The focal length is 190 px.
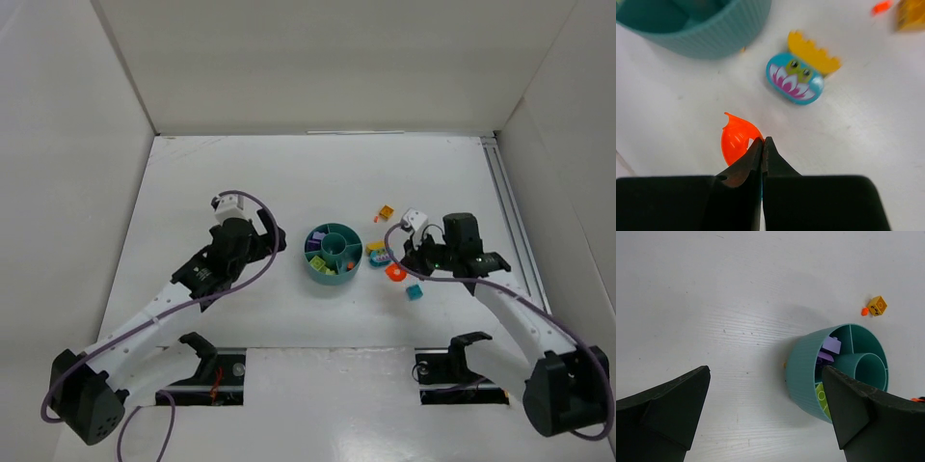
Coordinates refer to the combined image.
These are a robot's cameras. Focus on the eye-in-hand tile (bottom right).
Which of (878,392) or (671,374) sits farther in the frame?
(671,374)

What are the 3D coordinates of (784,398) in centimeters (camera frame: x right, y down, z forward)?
(2.1, 8.4, 31.9)

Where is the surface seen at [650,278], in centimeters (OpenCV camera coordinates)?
(-15.9, -9.3, 24.5)

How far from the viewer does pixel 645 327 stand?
0.784 ft

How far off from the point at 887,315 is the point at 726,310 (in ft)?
1.28

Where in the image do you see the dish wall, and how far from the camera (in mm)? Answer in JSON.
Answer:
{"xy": [807, 376], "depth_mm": 243}

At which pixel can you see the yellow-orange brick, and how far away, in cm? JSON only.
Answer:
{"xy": [876, 305], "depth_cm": 41.5}

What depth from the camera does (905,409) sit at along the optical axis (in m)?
0.06

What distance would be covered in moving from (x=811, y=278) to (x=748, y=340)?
7.00 inches

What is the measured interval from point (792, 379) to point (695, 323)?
16.0 centimetres

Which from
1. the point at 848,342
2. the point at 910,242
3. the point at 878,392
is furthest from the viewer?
the point at 910,242

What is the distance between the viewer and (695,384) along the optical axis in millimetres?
125

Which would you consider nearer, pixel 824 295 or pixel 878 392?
pixel 878 392

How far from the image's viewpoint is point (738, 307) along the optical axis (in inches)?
11.60

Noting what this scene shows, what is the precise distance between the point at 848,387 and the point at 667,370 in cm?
23.1

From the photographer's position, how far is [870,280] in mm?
439

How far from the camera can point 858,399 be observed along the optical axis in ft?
0.29

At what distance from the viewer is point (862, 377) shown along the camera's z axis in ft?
0.93

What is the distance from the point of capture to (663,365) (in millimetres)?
245
